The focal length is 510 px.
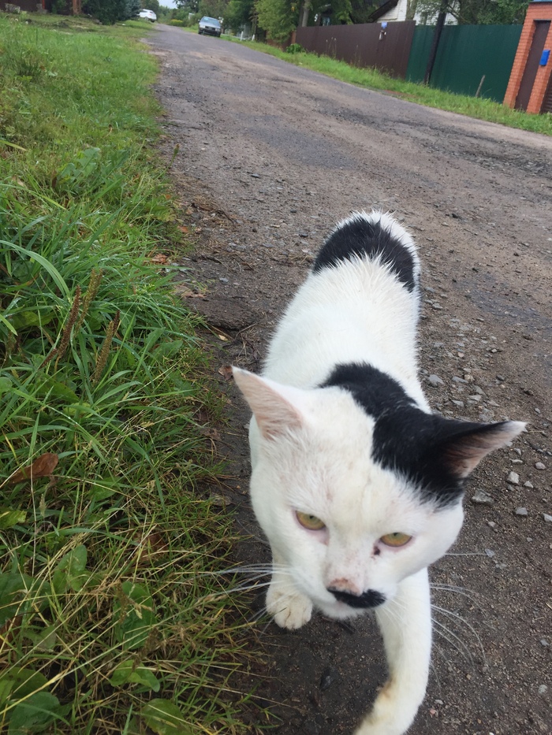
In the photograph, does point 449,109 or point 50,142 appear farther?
point 449,109

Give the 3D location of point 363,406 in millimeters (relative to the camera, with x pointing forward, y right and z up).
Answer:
(1377, 237, -105)

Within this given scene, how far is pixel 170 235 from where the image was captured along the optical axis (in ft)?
10.9

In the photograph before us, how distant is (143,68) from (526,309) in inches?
352

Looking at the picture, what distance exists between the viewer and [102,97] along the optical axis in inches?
218

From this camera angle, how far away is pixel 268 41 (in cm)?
4112

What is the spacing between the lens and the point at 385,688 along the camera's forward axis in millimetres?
1326

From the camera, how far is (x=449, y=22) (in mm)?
23891

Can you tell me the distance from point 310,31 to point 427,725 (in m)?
36.6

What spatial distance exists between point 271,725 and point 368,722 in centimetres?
25

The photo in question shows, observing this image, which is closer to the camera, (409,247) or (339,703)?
(339,703)

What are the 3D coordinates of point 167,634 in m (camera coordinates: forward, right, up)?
(1.30, -0.28, -0.69)

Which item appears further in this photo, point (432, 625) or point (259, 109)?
point (259, 109)

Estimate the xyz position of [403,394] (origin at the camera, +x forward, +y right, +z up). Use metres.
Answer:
(1.56, 0.39, -0.08)

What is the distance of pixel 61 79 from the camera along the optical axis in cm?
548

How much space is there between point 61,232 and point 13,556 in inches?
50.9

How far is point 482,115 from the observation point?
1296cm

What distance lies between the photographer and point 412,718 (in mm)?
1312

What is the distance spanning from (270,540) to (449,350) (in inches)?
78.4

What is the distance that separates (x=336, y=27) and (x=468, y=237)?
28.5 meters

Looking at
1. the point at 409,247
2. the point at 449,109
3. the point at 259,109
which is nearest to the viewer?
the point at 409,247

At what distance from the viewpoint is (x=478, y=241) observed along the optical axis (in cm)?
461

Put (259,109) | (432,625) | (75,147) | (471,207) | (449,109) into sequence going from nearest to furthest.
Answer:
(432,625) → (75,147) → (471,207) → (259,109) → (449,109)
